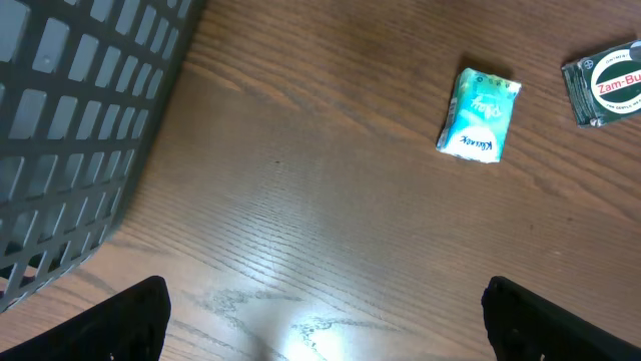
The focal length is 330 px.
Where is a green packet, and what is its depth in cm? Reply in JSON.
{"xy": [602, 76], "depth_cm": 28.5}
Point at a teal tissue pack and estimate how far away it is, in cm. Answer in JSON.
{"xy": [482, 104], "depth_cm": 28.2}
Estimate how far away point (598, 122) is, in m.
0.29
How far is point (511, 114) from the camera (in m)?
0.28
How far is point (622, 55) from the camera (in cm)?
28.4
